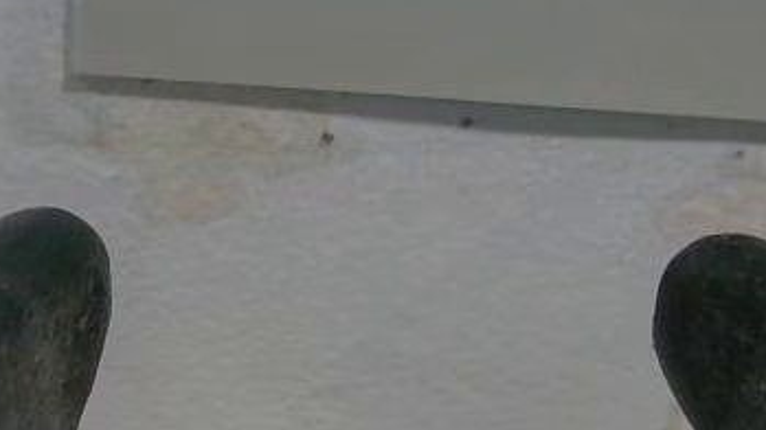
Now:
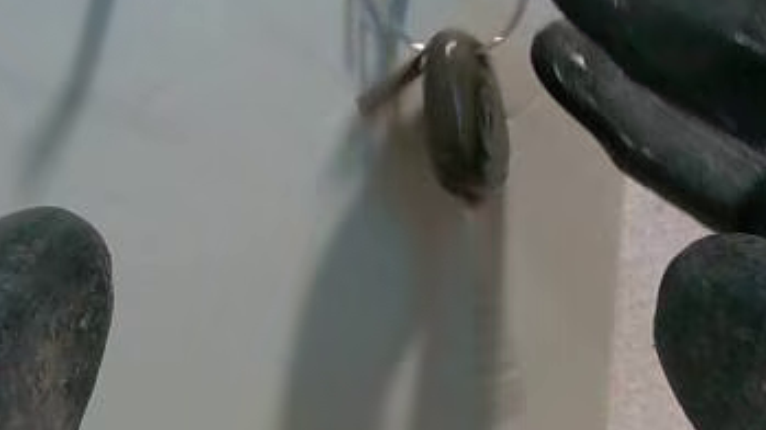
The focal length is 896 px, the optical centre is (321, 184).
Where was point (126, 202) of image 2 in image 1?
out of view
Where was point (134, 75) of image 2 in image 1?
out of view
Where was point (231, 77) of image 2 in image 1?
out of view
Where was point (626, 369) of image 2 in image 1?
out of view
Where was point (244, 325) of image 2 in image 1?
out of view
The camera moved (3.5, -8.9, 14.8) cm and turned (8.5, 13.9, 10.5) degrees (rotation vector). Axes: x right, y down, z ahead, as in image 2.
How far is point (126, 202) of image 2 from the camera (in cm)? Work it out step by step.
Same point in image 1: out of view, so can't triangulate
Depth ≈ 16.4 cm
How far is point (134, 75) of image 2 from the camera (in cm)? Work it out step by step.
Same point in image 1: out of view, so can't triangulate
Depth ≈ 16.1 cm
